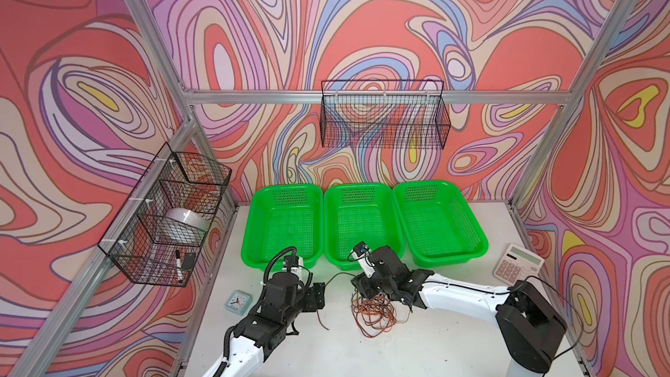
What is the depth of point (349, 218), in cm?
118.3
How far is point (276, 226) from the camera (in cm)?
114.7
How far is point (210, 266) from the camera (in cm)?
108.7
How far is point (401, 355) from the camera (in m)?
0.847
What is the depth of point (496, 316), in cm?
48.0
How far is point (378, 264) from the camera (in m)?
0.693
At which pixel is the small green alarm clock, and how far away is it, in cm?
(237, 302), 91.9 cm
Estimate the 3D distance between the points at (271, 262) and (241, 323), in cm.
12.9
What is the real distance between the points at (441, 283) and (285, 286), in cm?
32.1
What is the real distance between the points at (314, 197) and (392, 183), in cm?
32.5
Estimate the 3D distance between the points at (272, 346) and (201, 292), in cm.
58.6
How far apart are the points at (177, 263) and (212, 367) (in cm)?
35.2
